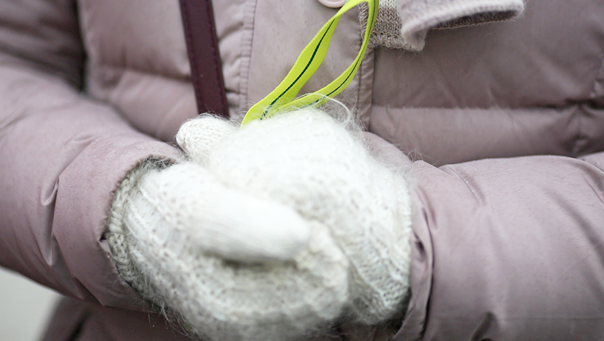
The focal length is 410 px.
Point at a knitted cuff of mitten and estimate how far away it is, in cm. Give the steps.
Pixel: (123, 233)
Edge pixels: (127, 283), (131, 170)
Size in the image = sqrt((131 - 127)^2 + (283 - 170)^2) = 113 px
Real size: about 8.0 cm
Distance = focal length * real size / size in the image = 410 * 8.0 / 113 = 29.0 cm
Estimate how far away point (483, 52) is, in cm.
32.0
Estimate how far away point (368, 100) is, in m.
0.348
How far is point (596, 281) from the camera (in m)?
0.262
